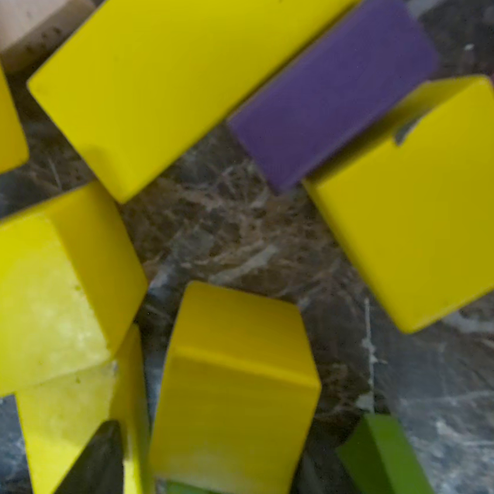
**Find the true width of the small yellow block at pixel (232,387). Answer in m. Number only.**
0.031

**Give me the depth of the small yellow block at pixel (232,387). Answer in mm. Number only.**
78

